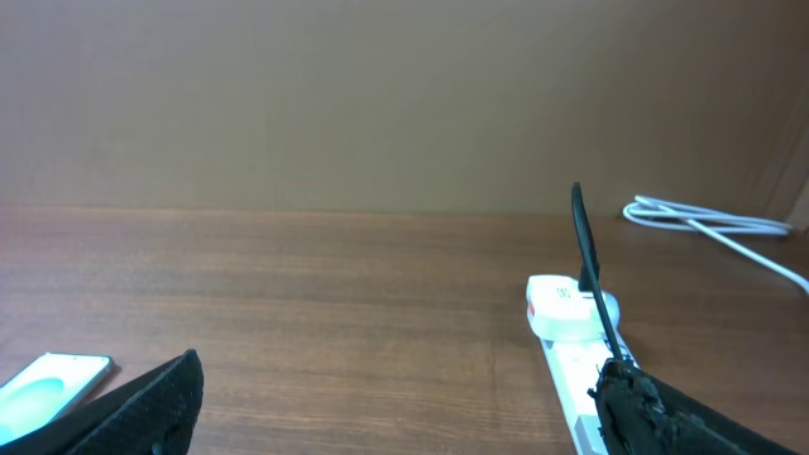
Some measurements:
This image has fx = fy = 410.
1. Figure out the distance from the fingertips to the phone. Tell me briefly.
Estimated at 0.365 m.
